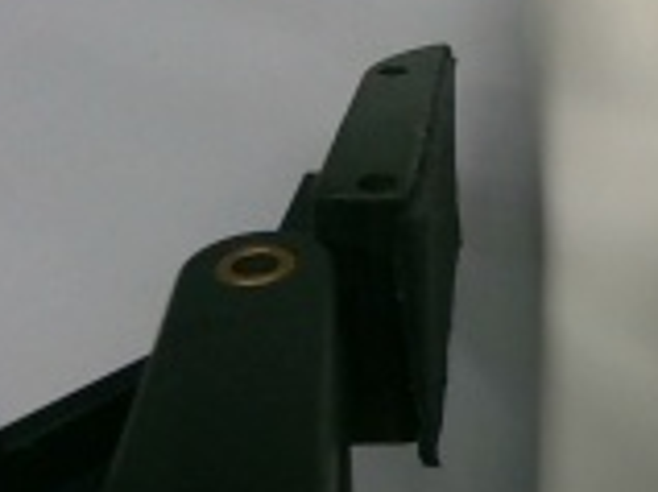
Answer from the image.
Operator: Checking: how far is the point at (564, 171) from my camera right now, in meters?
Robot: 0.082 meters
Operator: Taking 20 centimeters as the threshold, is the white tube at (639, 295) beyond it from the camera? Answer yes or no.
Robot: No
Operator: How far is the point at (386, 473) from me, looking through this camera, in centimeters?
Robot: 9.9 centimeters
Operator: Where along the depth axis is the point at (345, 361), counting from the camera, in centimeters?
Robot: 7.5 centimeters
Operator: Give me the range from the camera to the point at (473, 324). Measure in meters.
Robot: 0.103 meters
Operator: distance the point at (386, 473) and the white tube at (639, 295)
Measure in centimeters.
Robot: 3.6 centimeters
